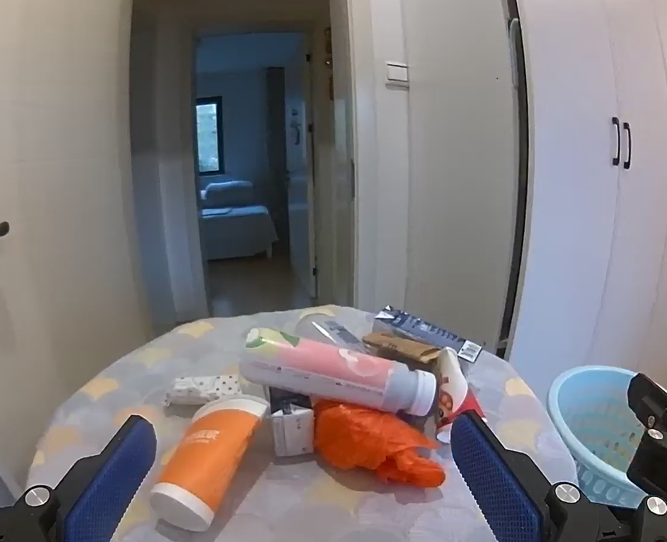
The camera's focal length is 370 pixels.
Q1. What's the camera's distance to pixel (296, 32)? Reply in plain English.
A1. From where the picture was taken, pixel (296, 32) is about 234.1 centimeters away.

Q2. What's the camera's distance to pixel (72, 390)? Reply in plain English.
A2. From where the picture was taken, pixel (72, 390) is about 65.0 centimeters away.

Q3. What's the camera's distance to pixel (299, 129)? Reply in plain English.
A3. From where the picture was taken, pixel (299, 129) is about 271.4 centimeters away.

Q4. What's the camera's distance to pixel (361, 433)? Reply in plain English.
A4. From where the picture was taken, pixel (361, 433) is about 27.7 centimeters away.

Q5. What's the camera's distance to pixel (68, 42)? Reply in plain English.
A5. From where the picture was taken, pixel (68, 42) is about 59.3 centimeters away.

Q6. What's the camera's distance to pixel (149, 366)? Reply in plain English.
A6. From where the picture was taken, pixel (149, 366) is about 44.0 centimeters away.

